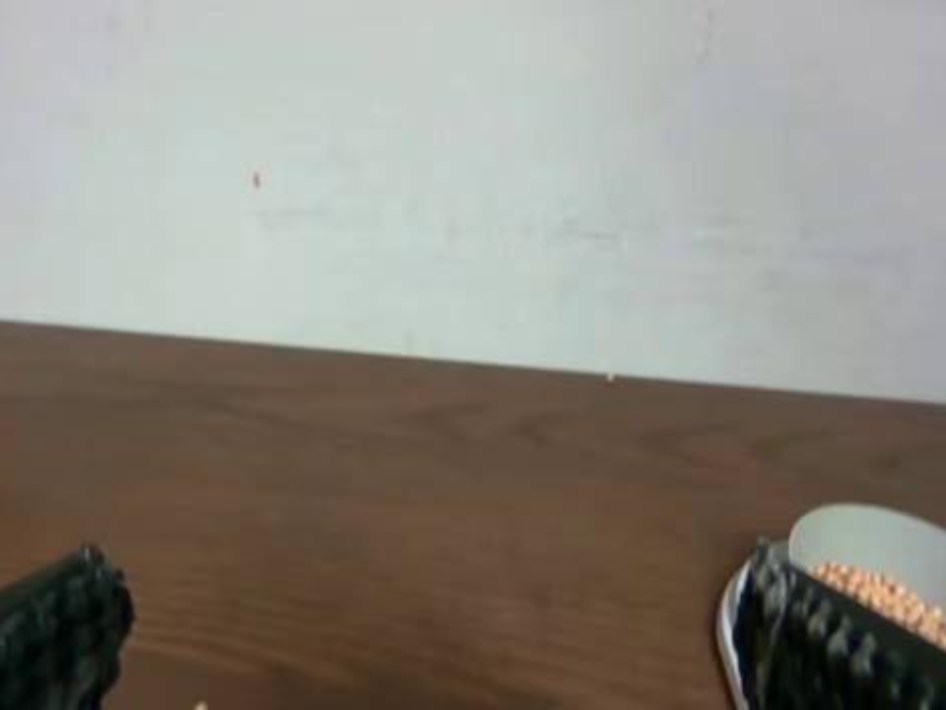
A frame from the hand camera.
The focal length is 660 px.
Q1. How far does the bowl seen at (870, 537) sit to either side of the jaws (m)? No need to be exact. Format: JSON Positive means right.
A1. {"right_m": 0.25}

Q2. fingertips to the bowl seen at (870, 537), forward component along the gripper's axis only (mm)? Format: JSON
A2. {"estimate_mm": 225}

